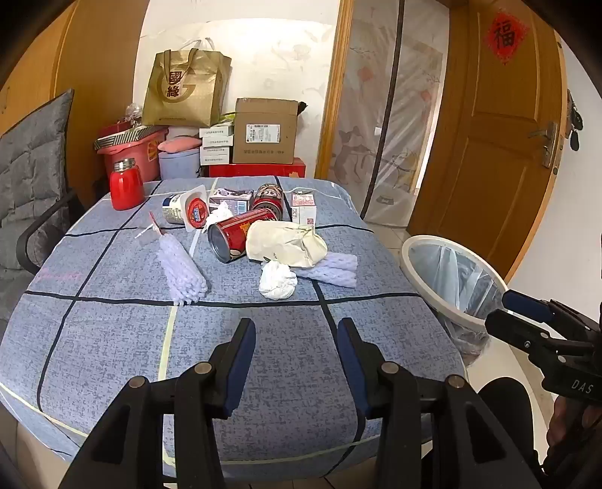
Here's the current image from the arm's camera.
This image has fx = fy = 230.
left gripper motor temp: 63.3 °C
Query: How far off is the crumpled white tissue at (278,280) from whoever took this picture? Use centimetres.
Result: 23.1
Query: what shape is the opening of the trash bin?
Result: Round
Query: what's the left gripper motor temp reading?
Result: 63.3 °C
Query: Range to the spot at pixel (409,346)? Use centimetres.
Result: 20.3
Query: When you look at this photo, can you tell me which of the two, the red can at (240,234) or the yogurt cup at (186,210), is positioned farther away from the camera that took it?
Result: yogurt cup
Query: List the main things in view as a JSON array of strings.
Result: ["table with blue cloth", "red cans", "crumpled white tissue", "small boxes", "lavender fluffy duster head", "red flask", "trash bin with liner", "cardboard box", "gold bag", "pink tub", "gray chair", "wooden door", "black grippers"]
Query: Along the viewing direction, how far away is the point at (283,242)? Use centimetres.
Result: 23.7
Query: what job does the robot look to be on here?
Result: It looks set to clear the clutter off the table, probably into the bin.
